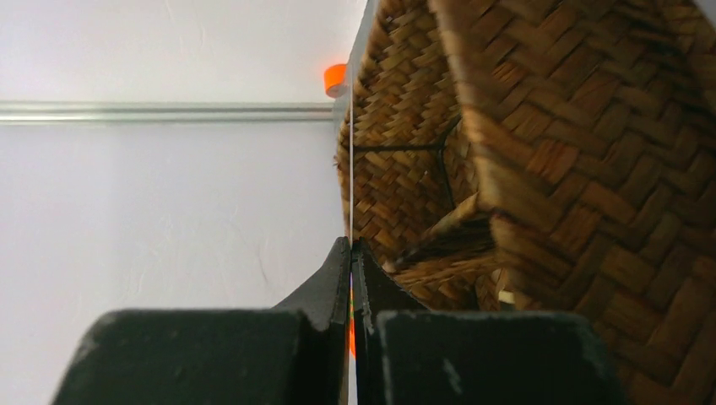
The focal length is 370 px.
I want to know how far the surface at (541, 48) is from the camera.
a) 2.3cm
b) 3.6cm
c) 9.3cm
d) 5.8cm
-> c
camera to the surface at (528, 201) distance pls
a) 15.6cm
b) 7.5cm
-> b
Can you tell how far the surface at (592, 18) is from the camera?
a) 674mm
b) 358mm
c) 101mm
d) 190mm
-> c
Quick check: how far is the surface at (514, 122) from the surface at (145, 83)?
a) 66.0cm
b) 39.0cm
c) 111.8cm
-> a
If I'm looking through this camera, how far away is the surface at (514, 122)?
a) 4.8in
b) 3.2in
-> b
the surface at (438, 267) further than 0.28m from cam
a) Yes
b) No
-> b
